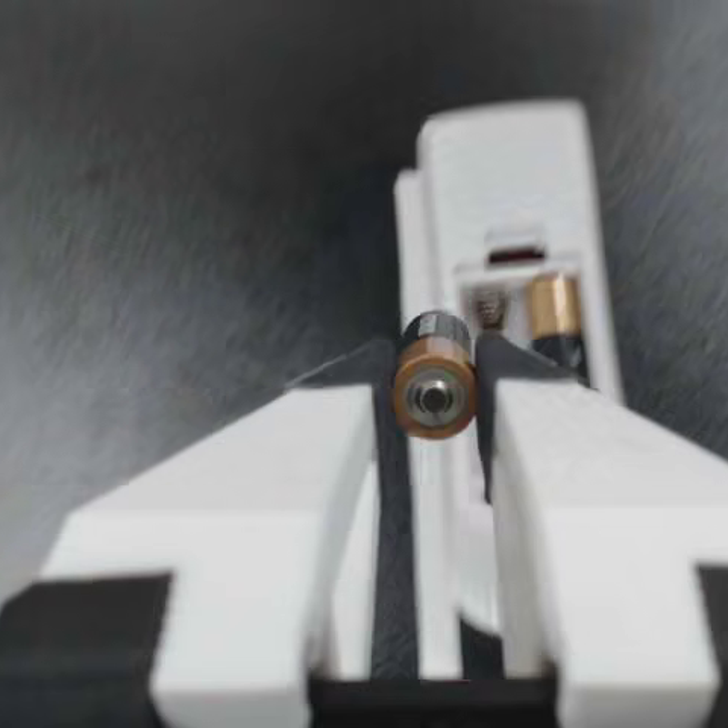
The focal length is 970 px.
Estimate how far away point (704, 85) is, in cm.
29.0
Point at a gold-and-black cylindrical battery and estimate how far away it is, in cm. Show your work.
Pixel: (552, 291)
Endpoints: (531, 330), (580, 325)
Span in the image = √((580 - 531)² + (330 - 325)²) = 49 px
Real span ≈ 1.2 cm
Depth = focal length × real span / span in the image = 970 × 1.2 / 49 = 23.8 cm
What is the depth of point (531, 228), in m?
0.248
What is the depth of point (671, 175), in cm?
27.9
